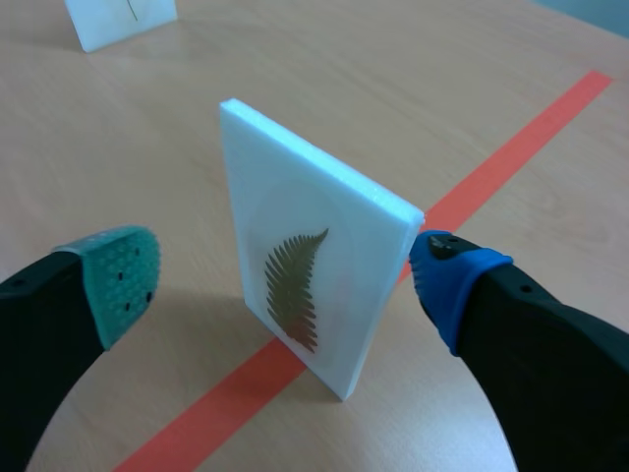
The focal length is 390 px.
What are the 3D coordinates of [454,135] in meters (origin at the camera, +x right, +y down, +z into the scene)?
(0.094, -0.069, 0.268)

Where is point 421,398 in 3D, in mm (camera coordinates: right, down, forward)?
(42, 70, 162)

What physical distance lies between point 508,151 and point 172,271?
0.743 ft

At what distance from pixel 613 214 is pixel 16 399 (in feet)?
0.941

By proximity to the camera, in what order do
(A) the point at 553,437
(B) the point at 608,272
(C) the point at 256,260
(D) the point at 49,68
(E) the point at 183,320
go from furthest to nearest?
(D) the point at 49,68, (B) the point at 608,272, (E) the point at 183,320, (C) the point at 256,260, (A) the point at 553,437

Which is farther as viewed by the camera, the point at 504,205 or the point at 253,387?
the point at 504,205

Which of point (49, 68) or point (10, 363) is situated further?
point (49, 68)

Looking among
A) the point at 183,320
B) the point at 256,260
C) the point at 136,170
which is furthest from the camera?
the point at 136,170

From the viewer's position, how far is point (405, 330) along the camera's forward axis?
180mm

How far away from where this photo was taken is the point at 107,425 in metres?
0.150

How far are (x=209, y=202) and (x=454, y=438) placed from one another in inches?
6.67

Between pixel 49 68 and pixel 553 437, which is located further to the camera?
pixel 49 68

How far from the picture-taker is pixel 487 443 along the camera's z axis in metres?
0.152

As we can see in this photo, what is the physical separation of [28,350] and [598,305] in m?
0.231

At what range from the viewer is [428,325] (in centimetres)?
18.2

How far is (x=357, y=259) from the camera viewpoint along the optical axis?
3.94 inches

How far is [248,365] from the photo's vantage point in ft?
0.548

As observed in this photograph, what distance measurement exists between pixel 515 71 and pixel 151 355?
1.128 ft

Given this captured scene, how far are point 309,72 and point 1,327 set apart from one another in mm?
283

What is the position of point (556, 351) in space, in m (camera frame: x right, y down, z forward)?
(0.044, 0.022, 0.071)

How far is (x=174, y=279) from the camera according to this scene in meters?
0.191

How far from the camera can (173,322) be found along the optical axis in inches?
6.98

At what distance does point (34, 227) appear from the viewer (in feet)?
0.676
